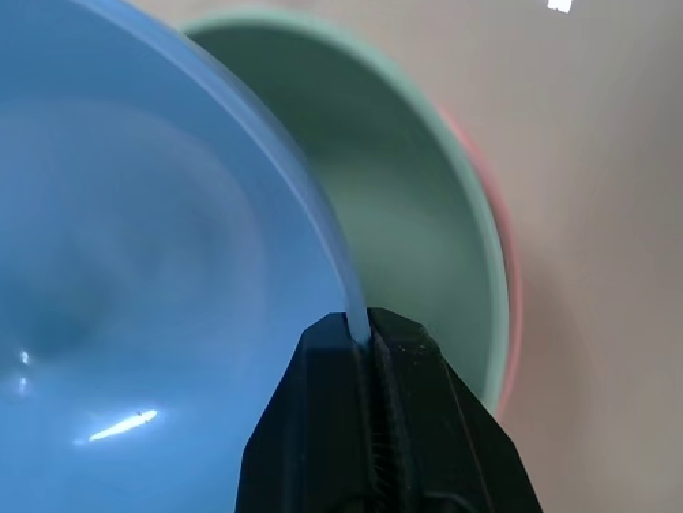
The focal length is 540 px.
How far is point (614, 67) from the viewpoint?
0.167 metres

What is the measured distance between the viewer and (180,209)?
0.123 meters

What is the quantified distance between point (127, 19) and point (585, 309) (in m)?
0.147

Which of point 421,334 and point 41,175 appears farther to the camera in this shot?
point 41,175

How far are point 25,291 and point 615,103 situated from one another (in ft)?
0.576

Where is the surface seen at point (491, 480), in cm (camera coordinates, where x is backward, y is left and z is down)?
(-6.3, -1.7, 2.6)

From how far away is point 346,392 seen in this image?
0.227ft

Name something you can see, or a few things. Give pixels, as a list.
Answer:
- green bowl (417, 240)

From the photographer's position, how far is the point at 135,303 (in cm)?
13.8

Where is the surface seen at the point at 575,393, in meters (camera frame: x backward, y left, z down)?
(-0.166, -0.071, 0.042)

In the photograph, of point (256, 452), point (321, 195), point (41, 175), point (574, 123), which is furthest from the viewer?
point (574, 123)

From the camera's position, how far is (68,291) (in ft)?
0.440

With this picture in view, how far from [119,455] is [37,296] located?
0.048m

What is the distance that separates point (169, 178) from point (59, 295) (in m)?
0.047

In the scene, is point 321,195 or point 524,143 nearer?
point 321,195

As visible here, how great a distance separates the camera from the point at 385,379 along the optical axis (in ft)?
0.238

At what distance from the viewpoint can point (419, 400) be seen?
68 millimetres

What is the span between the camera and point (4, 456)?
135mm
